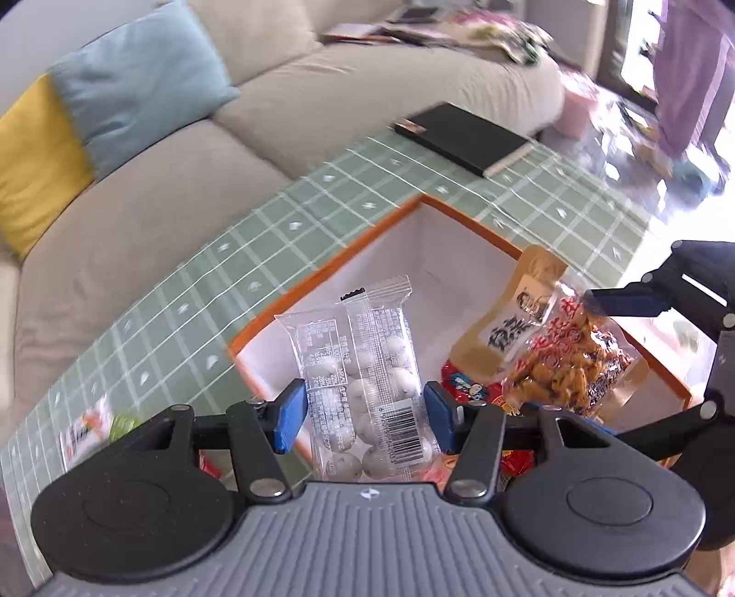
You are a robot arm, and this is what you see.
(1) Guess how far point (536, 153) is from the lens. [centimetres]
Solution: 48.3
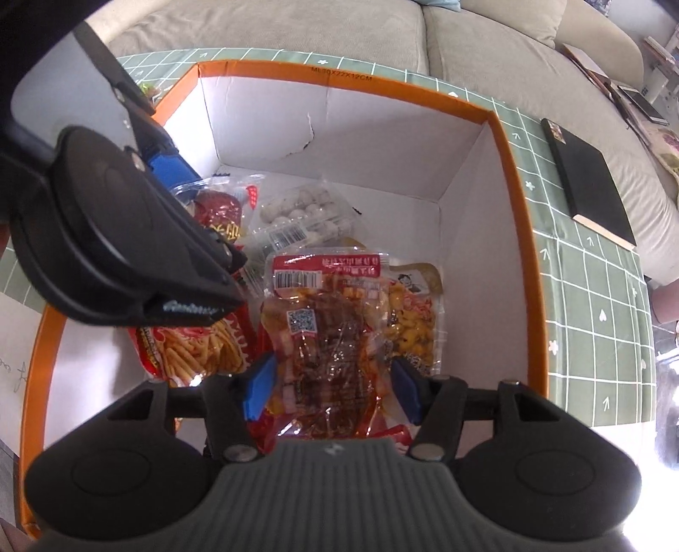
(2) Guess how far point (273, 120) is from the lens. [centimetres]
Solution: 21.2
